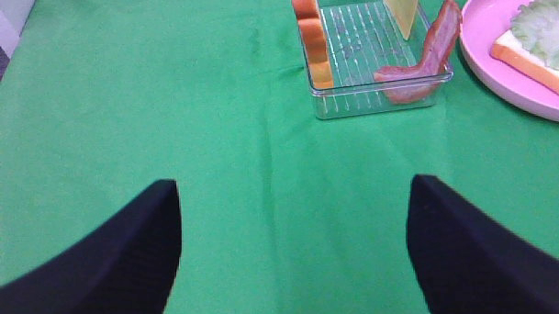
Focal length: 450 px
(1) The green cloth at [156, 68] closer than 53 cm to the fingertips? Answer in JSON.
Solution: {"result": true}
